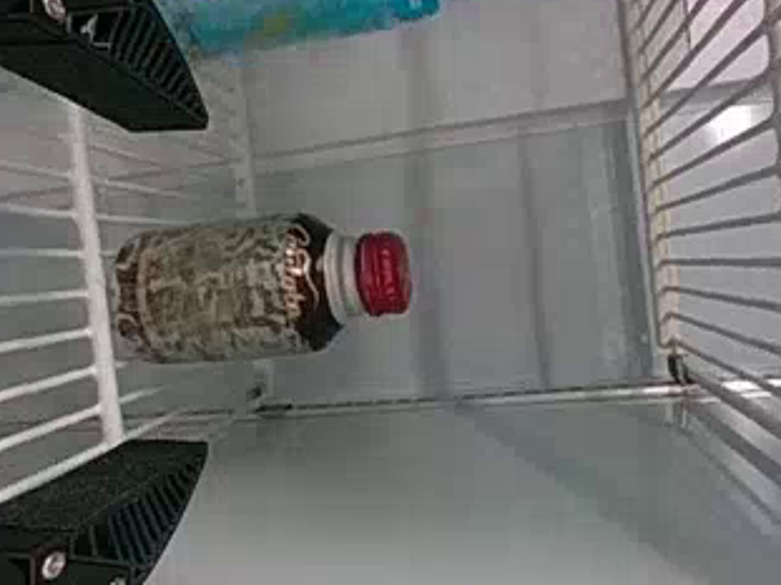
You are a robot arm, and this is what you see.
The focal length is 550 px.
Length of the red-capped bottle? 129 millimeters, roughly.
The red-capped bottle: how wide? About 60 millimeters.
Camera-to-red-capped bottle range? It's 225 millimeters away.
